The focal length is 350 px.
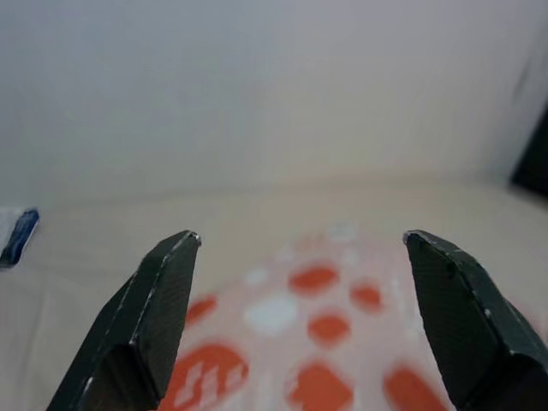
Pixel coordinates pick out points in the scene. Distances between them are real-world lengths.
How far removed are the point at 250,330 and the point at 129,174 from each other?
0.615 m

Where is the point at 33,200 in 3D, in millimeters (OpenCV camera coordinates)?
(-565, -11, 797)

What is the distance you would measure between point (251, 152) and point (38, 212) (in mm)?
522

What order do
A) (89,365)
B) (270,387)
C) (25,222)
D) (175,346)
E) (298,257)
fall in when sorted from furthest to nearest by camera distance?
(25,222)
(298,257)
(270,387)
(175,346)
(89,365)

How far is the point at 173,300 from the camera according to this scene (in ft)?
0.281

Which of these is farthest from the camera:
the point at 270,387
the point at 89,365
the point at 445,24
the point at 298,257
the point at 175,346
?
the point at 445,24

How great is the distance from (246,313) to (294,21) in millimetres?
677

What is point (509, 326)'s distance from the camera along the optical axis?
6.6 centimetres

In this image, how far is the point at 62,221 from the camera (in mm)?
782

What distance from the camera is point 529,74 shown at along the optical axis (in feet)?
3.408

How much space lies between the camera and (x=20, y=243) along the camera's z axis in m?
0.712

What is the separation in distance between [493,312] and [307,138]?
0.868m

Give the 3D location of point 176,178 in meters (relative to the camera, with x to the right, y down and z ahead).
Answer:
(-0.252, -0.068, 0.866)

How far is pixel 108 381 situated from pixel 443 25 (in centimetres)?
104.3

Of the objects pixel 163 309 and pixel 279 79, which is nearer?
pixel 163 309

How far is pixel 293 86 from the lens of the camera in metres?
0.843

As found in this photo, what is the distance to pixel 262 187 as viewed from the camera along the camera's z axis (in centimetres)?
94.5

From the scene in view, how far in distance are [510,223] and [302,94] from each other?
648 mm

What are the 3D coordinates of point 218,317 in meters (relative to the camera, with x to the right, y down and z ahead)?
(-0.063, 0.120, 0.372)

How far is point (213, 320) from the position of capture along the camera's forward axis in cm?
37.0

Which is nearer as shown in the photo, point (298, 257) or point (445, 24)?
point (298, 257)

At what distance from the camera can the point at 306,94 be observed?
86.0 cm

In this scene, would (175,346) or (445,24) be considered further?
(445,24)
